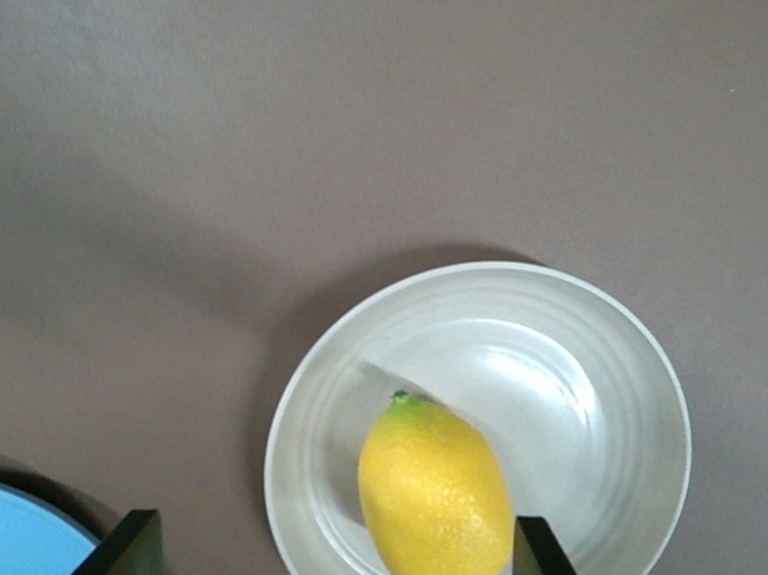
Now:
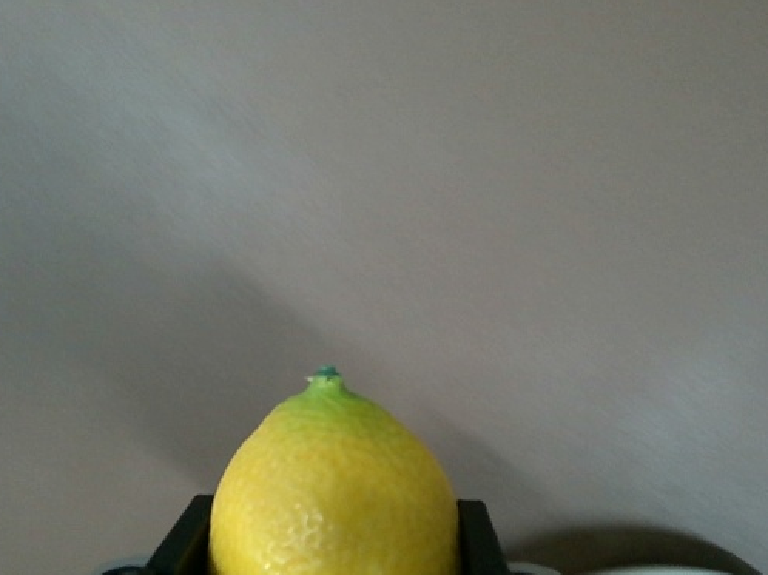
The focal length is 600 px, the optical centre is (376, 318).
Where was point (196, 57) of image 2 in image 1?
out of view
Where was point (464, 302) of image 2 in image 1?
[291, 45]
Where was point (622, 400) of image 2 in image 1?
[441, 131]
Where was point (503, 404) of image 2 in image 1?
[335, 142]
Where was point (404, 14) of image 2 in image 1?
out of view
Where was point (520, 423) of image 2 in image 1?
[352, 158]
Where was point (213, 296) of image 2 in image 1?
[44, 51]
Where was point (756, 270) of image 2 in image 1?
[555, 2]
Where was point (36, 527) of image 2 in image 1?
out of view
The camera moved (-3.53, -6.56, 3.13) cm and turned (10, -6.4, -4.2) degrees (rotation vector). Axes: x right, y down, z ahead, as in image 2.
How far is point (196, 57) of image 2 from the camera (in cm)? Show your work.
Same point in image 1: out of view, so can't triangulate
Depth by eye ≈ 24.3 cm
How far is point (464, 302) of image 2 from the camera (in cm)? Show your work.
Same point in image 1: (291, 45)
Lens distortion: small
Corrected for the turn = (291, 45) rotated by (-10, 6.4, 4.2) degrees = (377, 162)
Parallax in y = 162 - 302 = -140 px
Pixels from centre = 162 - 318 = -156 px
Depth = (focal length * move down - pixels from centre * move ahead) / parallax = (600 * (-6.56) - (-156) * 3.13) / (-140) = (-3936 - (-488.28)) / (-140) = -3447.72 / (-140) = 24.6 cm
